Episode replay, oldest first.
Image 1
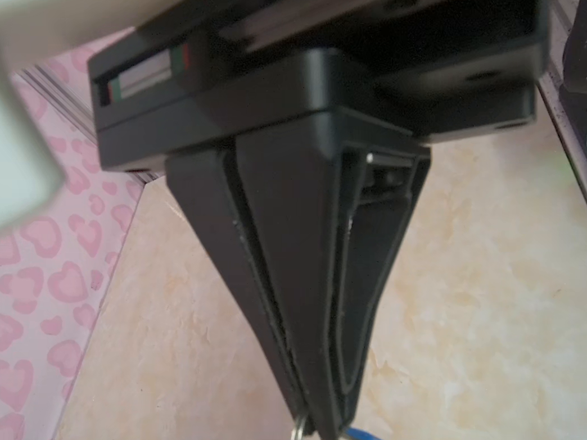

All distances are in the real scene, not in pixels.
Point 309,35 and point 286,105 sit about 1.5 cm from each other.
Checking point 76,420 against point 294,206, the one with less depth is point 294,206.
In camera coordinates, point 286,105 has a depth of 6.8 cm.
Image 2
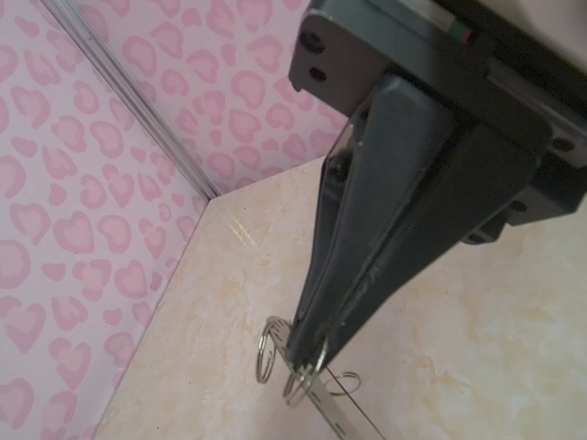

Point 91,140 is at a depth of 71.2 cm.
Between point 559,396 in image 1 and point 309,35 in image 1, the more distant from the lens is point 559,396 in image 1.
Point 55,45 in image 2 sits 69.8 cm from the camera.
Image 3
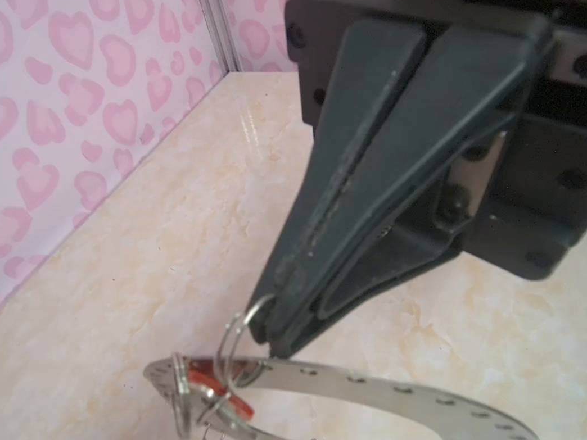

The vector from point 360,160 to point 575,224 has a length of 7.0 cm.
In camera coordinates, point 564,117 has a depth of 10.5 cm.
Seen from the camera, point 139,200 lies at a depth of 58.1 cm.
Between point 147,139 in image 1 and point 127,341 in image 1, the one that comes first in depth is point 147,139 in image 1.
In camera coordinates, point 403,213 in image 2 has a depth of 10.7 cm.
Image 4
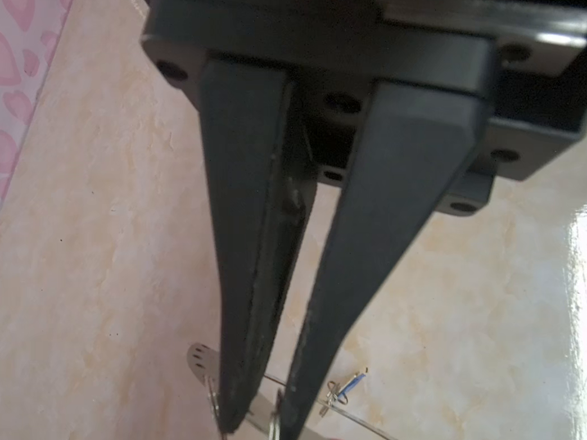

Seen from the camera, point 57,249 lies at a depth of 46.1 cm.
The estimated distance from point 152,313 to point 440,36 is 37.9 cm.
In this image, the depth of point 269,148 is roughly 7.8 cm.
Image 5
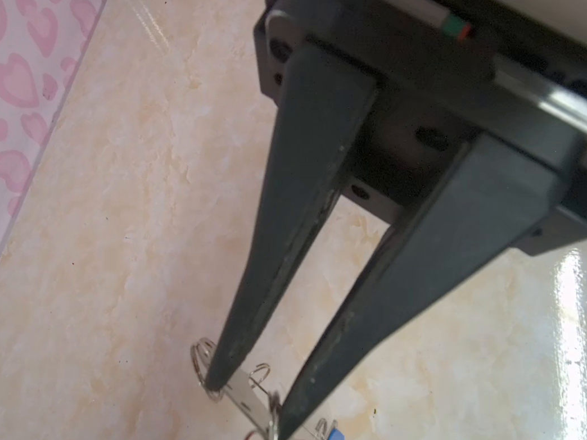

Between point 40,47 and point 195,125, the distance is 32.7 cm.
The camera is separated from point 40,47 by 61.2 cm.
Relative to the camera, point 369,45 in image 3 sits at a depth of 10.2 cm.
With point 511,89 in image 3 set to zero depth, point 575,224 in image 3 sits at 2.7 cm.
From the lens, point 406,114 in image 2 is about 10.2 cm away.
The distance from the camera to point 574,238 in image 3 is 11.5 cm.
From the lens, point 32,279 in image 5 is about 47.7 cm away.
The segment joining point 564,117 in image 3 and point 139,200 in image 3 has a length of 56.8 cm.
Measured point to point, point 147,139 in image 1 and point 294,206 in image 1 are 4.0 cm apart.
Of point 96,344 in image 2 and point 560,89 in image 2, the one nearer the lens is point 560,89 in image 2.
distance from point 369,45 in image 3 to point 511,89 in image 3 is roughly 3.5 cm
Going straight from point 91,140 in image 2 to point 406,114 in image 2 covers 74.5 cm.
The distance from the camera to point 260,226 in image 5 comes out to 8.8 cm.
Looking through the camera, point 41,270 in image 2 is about 57.5 cm away.
